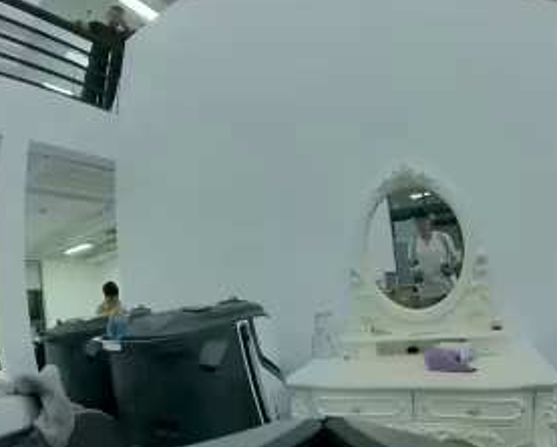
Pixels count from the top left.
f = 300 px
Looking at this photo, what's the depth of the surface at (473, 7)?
125 centimetres
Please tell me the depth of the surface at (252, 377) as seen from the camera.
113 centimetres
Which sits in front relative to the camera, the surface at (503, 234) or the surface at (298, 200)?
The surface at (503, 234)
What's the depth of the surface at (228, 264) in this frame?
177 centimetres
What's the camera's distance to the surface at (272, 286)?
160 centimetres
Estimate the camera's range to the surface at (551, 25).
104 centimetres
